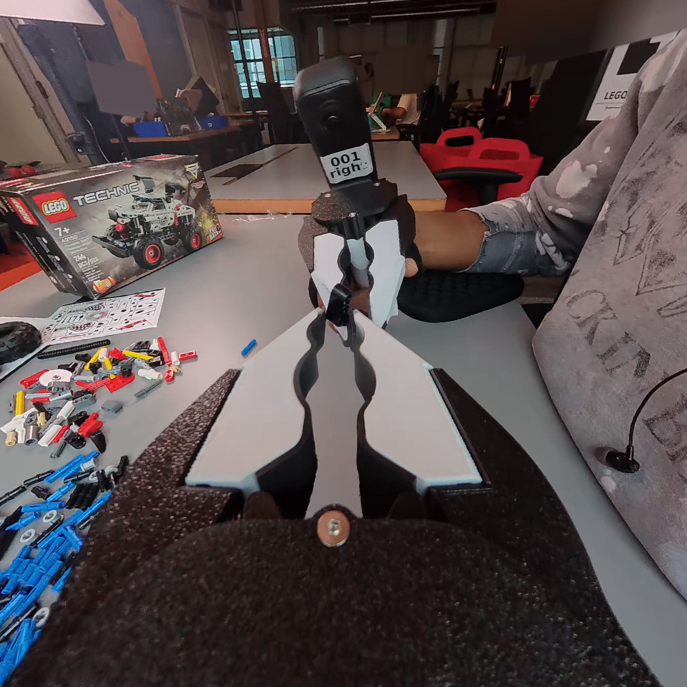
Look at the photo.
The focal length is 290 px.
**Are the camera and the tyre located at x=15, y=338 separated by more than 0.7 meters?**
No

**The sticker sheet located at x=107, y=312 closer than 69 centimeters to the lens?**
Yes

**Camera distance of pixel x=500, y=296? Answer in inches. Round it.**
14 inches

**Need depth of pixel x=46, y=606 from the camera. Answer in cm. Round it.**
16 centimeters

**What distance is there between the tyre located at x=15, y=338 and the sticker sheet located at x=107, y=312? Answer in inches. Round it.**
4 inches

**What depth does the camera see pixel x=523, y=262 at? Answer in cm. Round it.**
37 centimeters

